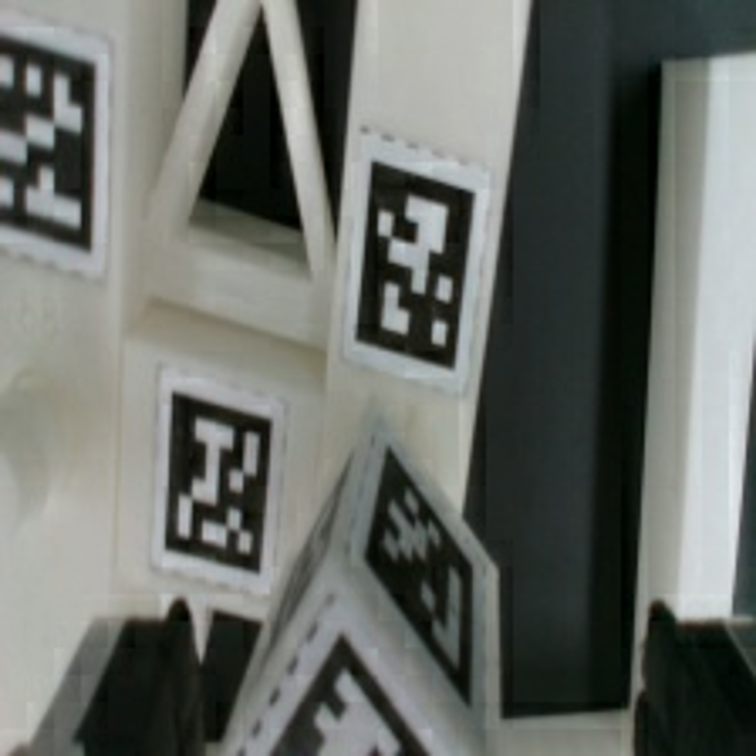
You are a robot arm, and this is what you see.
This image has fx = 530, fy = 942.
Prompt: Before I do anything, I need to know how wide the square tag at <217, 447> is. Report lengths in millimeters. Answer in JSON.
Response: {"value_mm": 25}

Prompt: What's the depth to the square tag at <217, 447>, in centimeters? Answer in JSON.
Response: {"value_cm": 11.0}

